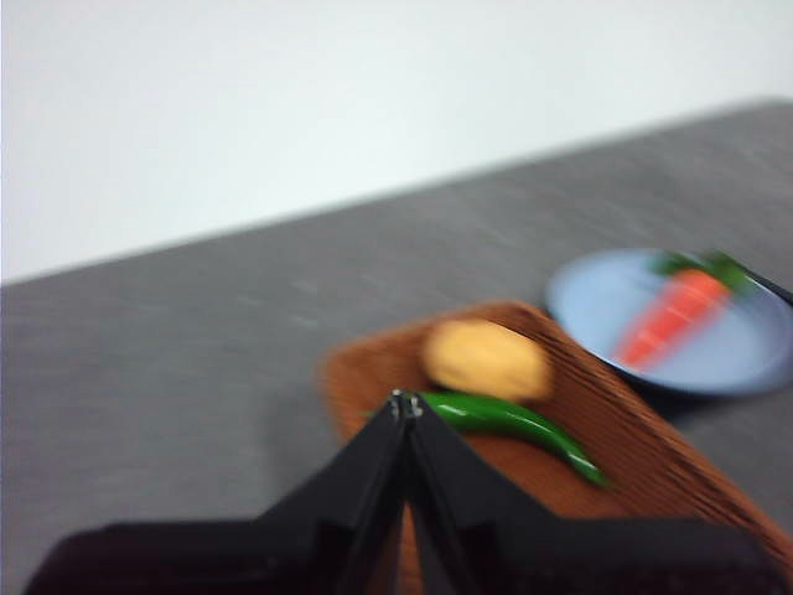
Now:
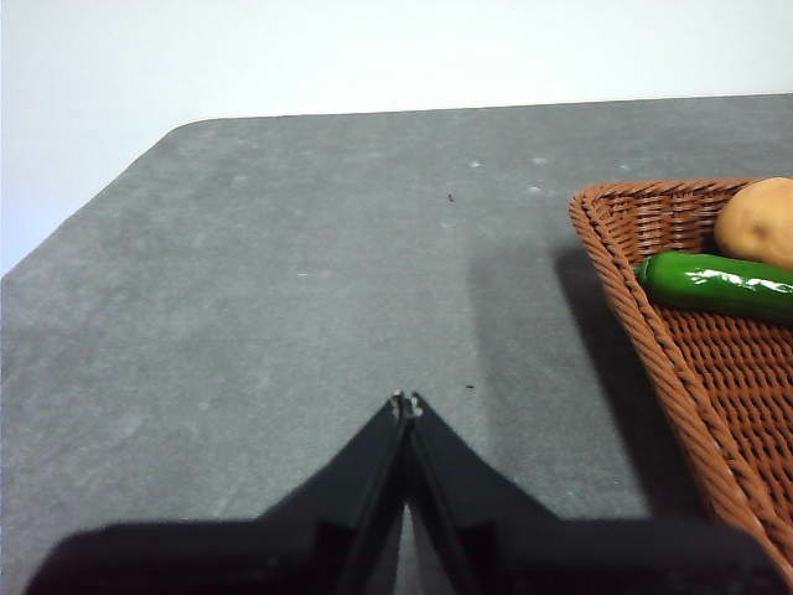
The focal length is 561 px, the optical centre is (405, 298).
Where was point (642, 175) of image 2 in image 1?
[386, 287]
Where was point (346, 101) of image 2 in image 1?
[112, 249]
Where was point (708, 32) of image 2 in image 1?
[419, 136]
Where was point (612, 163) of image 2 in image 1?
[363, 277]
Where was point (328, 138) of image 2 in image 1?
[102, 296]
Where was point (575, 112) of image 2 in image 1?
[330, 221]
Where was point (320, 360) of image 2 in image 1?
hidden
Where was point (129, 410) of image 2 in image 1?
out of view
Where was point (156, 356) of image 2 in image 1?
out of view
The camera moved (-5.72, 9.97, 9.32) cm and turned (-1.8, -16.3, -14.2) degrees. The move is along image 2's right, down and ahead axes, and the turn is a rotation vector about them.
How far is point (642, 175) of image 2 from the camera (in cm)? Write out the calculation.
Same point in image 1: (386, 287)
Lens distortion: small
Without the rotation = (386, 287) rotated by (1.8, 16.3, 14.2) degrees = (553, 285)
Parallax in y = 285 - 175 = 110 px
Pixels from centre = 285 - 298 = -13 px
Depth = (focal length * move down - pixels from centre * move ahead) / parallax = (561 * 9.97 - (-13) * 9.32) / 110 = (5593.17 - (-121.16)) / 110 = 5714.33 / 110 = 51.9 cm
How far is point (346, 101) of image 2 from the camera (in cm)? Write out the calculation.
Same point in image 1: (112, 249)
Lens distortion: small
Without the rotation = (112, 249) rotated by (1.8, 16.3, 14.2) degrees = (311, 191)
Parallax in y = 191 - 101 = 90 px
Pixels from centre = 191 - 298 = -107 px
Depth = (focal length * move down - pixels from centre * move ahead) / parallax = (561 * 9.97 - (-107) * 9.32) / 90 = (5593.17 - (-997.24)) / 90 = 6590.41 / 90 = 73.2 cm
